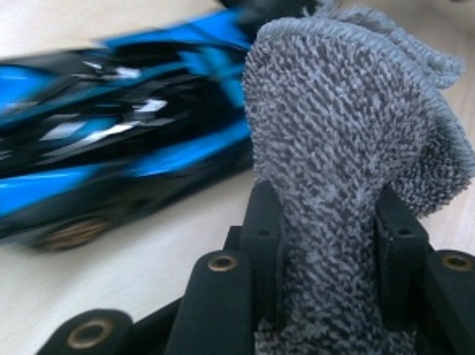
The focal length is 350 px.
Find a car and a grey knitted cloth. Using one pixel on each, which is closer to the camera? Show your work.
Car: pixel (92, 131), depth ≈ 11.5 cm
Grey knitted cloth: pixel (356, 128), depth ≈ 8.0 cm
Comparison: 8.0 < 11.5
Closer: grey knitted cloth
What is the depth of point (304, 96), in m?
0.082
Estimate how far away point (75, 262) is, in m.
0.125
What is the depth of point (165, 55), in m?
0.128
